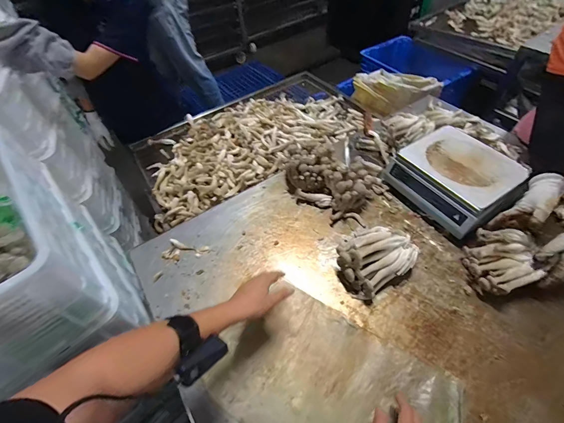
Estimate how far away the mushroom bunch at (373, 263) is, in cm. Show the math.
Opposite edges: (345, 286), (409, 236)
Real span ~ 18.5 cm
Span in pixels = sqrt((409 - 345)**2 + (286 - 236)**2) = 81 px
Focal length ~ 290 px
Distance from the camera = focal length * real span / span in pixels = 290 * 18.5 / 81 = 66.2 cm
